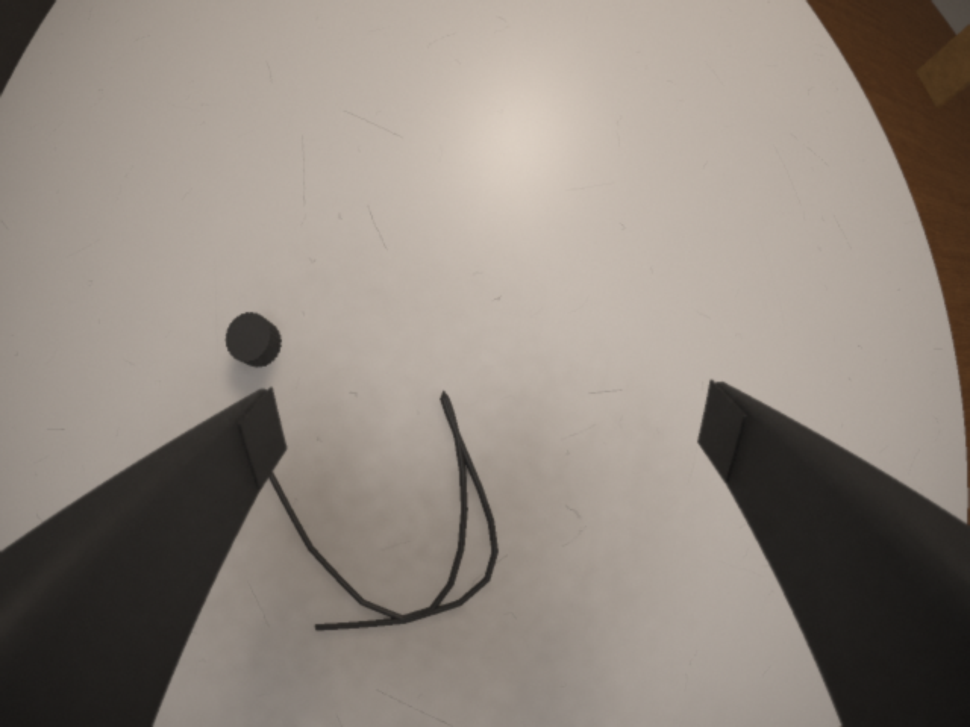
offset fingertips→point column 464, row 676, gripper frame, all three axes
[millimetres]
left by 11; down by 140; forward by 11
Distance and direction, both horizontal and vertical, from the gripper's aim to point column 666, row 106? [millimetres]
right by 105; up by 104
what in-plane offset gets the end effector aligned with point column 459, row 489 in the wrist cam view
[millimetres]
left by 12; down by 66
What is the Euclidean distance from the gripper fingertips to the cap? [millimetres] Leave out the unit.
121
